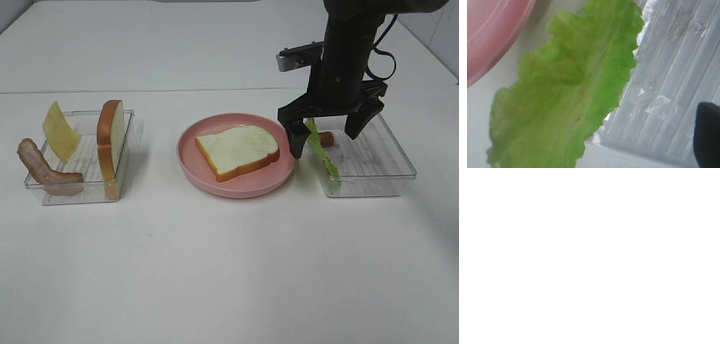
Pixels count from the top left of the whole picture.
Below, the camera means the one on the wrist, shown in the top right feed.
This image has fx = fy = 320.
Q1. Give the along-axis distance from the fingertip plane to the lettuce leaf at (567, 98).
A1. 0.8 cm.

